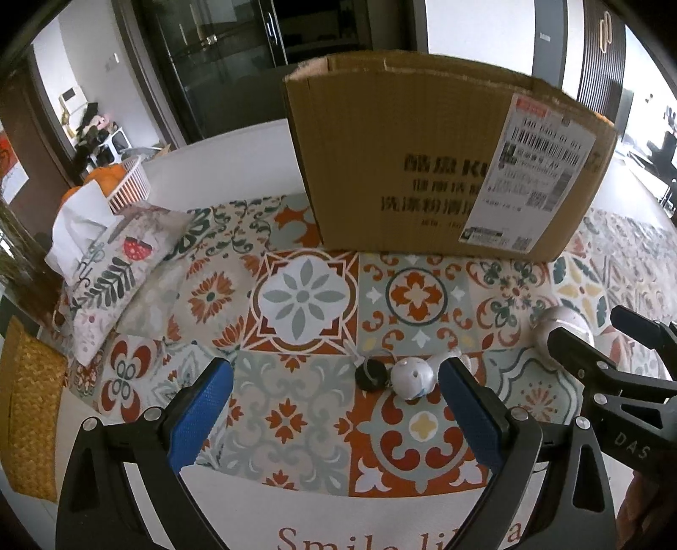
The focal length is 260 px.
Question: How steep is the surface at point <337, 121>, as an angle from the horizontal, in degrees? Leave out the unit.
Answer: 89

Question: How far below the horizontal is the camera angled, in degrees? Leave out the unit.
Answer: 54

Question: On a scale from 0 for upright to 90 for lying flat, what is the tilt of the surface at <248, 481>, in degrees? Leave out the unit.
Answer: 90

